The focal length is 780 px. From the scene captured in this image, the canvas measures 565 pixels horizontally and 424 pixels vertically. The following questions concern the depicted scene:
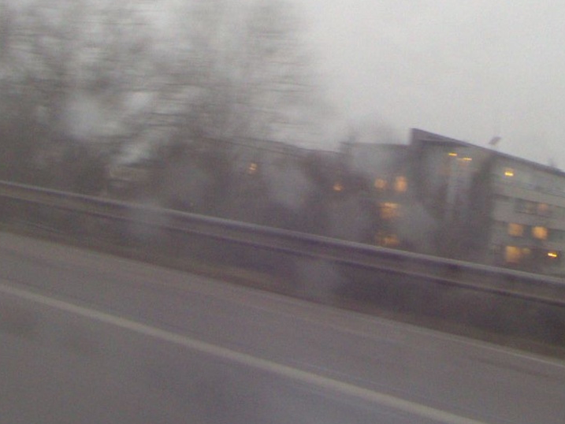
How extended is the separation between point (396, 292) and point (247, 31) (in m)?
9.43

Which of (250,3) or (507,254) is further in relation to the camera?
(250,3)

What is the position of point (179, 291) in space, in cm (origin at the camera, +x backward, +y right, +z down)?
(-929, -121, 89)

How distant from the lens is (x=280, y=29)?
70.5 ft

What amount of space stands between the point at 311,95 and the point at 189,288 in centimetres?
1131

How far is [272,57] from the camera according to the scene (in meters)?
20.3

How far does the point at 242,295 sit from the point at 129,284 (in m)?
1.35

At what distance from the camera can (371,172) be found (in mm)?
37570

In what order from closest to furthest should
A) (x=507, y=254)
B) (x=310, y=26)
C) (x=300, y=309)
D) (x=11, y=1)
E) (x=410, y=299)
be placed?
(x=300, y=309), (x=507, y=254), (x=410, y=299), (x=11, y=1), (x=310, y=26)

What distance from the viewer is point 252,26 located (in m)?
20.0

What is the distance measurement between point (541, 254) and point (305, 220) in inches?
375

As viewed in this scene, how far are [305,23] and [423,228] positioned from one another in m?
14.6

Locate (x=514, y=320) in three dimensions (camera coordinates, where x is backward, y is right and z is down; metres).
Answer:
(-12.97, 3.90, 1.74)

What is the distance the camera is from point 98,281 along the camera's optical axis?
9.15 meters

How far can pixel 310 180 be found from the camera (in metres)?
21.4

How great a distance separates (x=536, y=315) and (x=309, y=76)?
10.9 metres

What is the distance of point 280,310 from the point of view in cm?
912

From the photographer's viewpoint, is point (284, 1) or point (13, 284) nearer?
point (13, 284)

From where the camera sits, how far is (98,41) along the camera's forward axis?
86.1 ft

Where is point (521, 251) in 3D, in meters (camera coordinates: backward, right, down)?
(-15.45, 4.79, 0.77)

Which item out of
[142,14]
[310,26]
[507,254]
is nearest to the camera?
[507,254]

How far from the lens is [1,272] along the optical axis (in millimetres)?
8989
